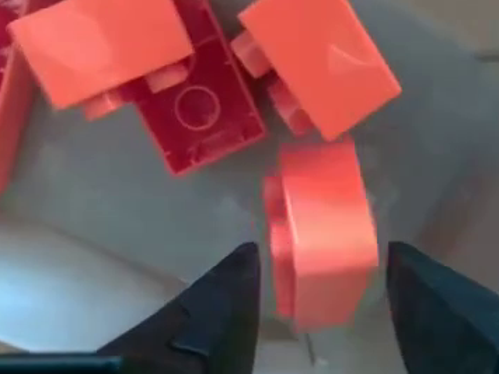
Starting at the middle of the photo, does the path to the orange block at (x=105, y=37) head towards or away from the left border?
towards
Turn this picture through a half turn: is the orange block at (x=105, y=37) then on the left or right of it?
right
